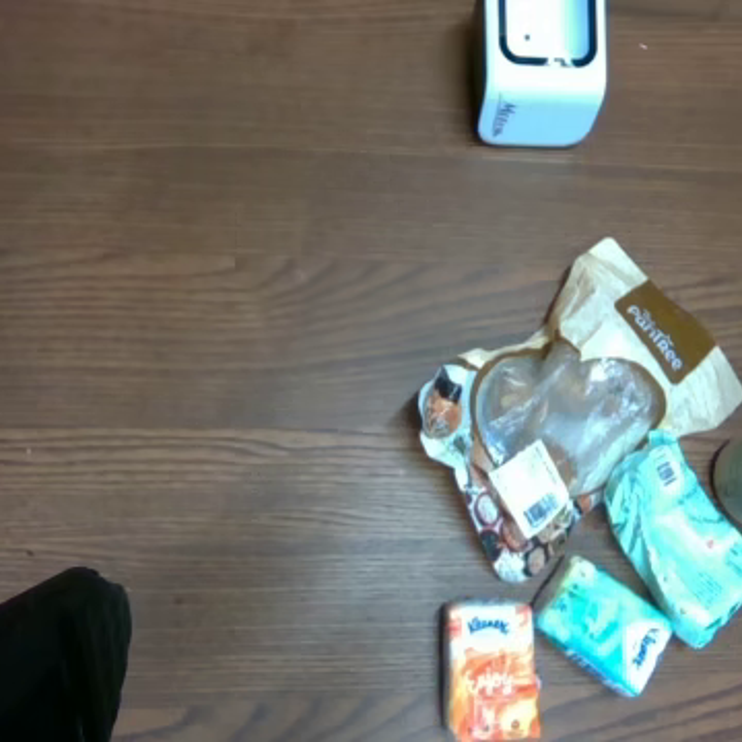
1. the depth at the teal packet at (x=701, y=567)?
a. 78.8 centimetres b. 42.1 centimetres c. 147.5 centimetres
b
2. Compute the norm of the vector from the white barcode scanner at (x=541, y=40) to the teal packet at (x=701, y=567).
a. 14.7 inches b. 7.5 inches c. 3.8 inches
a
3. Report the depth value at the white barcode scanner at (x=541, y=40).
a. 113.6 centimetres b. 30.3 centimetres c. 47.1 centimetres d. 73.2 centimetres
c
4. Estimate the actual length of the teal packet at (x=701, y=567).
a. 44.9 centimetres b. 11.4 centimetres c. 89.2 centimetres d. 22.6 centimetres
b
